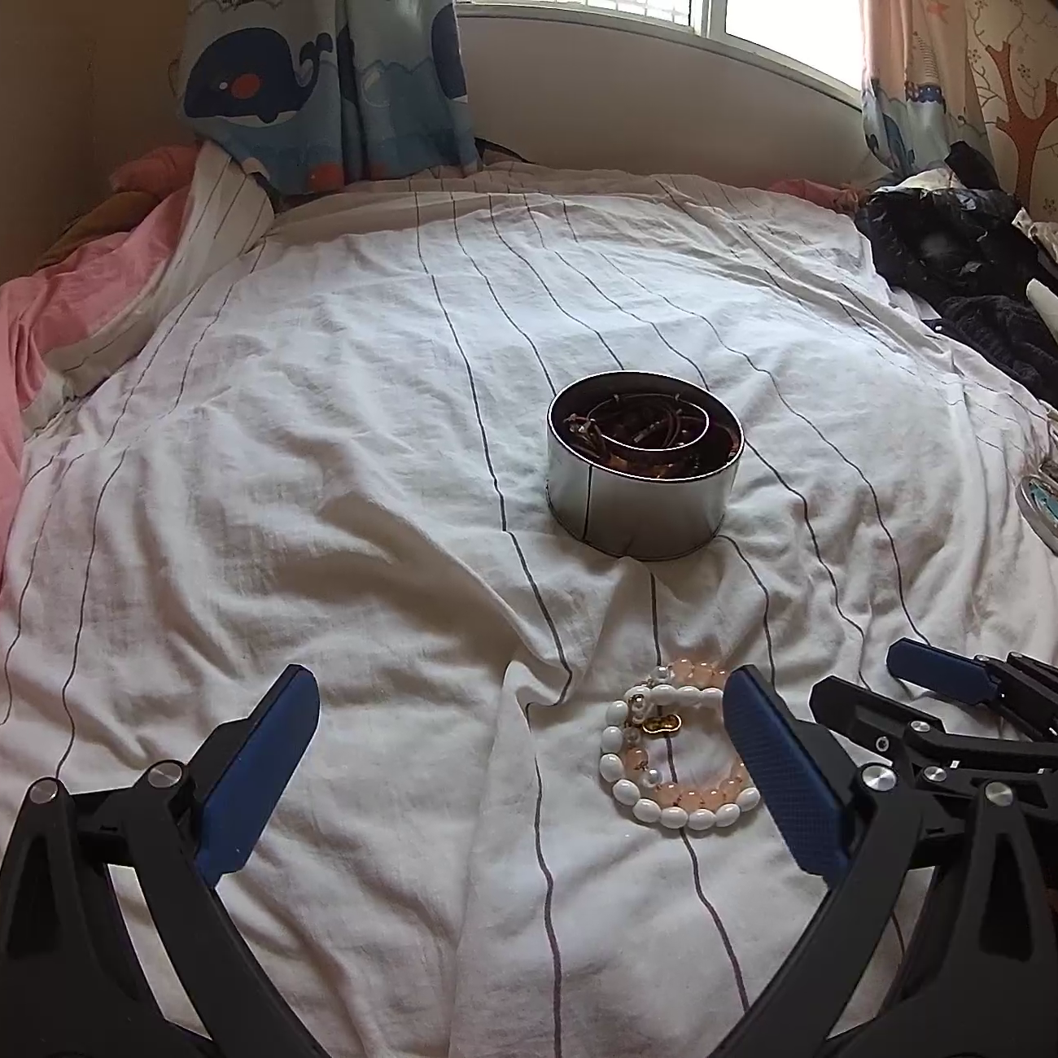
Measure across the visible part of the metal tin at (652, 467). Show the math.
Physical size ≈ 8.7 cm
Edge pixels: (547, 453), (734, 478)
Size in the image = √((734 - 547)² + (478 - 453)²) = 189 px
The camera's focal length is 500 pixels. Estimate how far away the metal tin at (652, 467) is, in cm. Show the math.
Distance = focal length · physical size / size in the image = 500 · 8.7 / 189 = 23.0 cm
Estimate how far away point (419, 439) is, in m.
0.26
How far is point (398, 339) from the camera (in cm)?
35.2
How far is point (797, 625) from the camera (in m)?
0.19
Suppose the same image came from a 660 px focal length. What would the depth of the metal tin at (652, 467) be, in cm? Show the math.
Distance = focal length · physical size / size in the image = 660 · 8.7 / 189 = 30.4 cm
